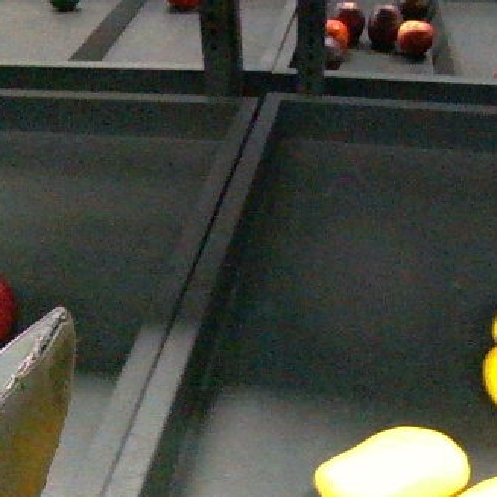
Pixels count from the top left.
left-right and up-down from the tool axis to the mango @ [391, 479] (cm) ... 8 right, then 33 down
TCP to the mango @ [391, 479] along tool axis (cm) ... 20
